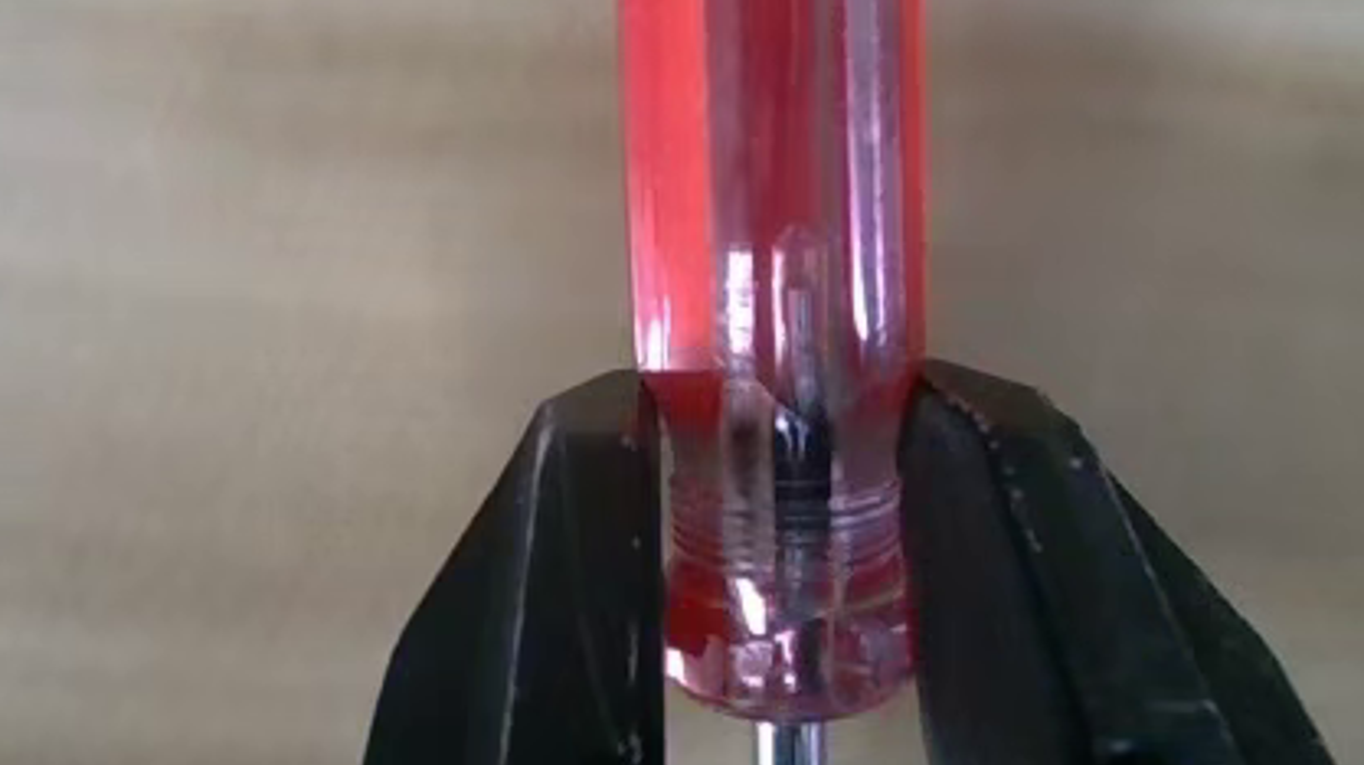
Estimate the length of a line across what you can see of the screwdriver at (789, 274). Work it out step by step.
Physical span ≈ 2.2 cm
Opposite edges: (632, 277), (920, 273)
Span in pixels = √((920 − 632)² + (277 − 273)²) = 288 px
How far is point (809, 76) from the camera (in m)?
0.09
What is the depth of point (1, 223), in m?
0.12
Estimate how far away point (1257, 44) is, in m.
0.12
